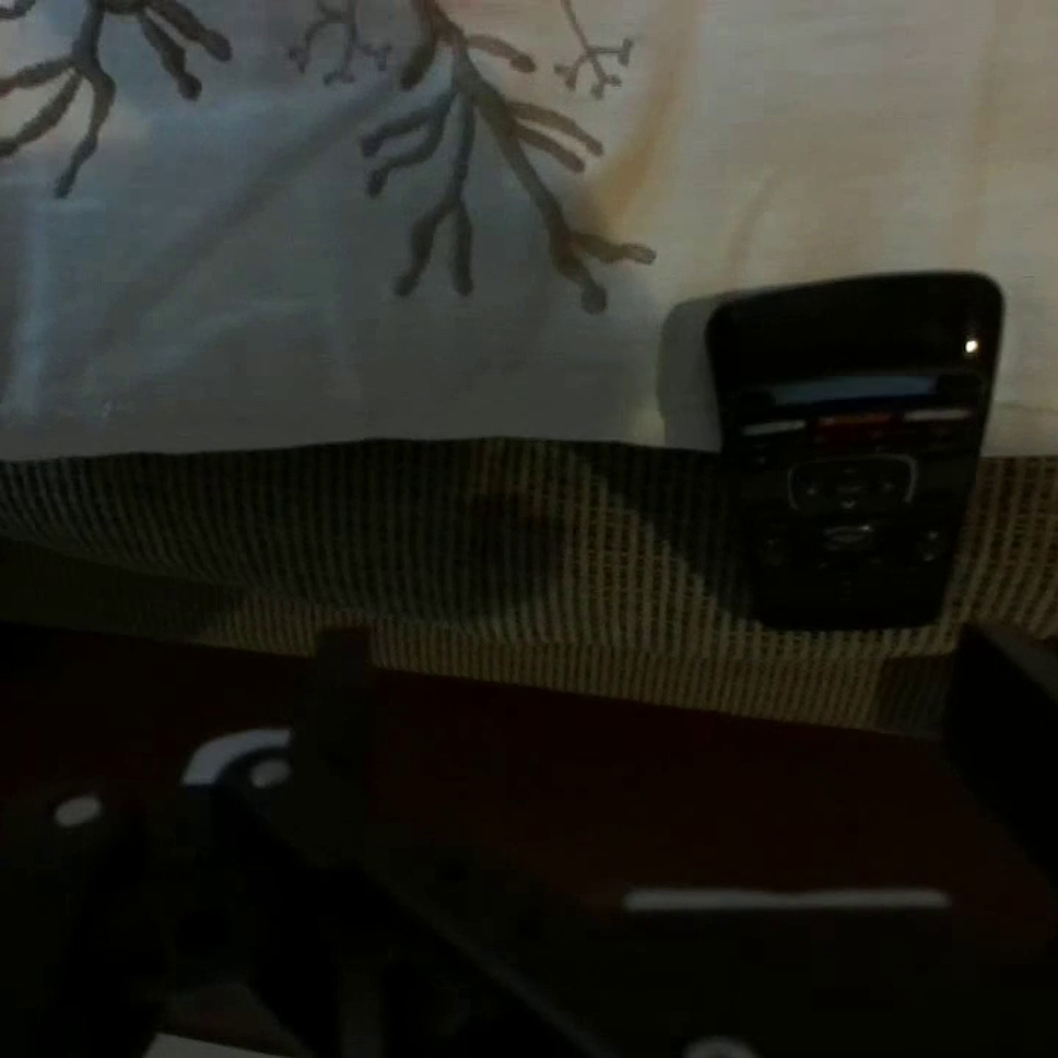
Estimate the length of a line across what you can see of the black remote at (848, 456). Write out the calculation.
Real span ~ 5.0 cm
Endpoints: (731, 466), (980, 445)
Apparent span = sqrt((980 - 731)**2 + (466 - 445)**2) = 250 px
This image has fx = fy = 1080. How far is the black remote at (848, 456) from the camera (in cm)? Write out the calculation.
Distance from the camera = focal length * real span / apparent span = 1080 * 5.0 / 250 = 21.6 cm
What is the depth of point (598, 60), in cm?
22.0
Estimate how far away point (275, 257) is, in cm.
21.9
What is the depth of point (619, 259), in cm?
22.2
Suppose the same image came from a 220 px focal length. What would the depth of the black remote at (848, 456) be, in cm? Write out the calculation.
Distance from the camera = focal length * real span / apparent span = 220 * 5.0 / 250 = 4.4 cm
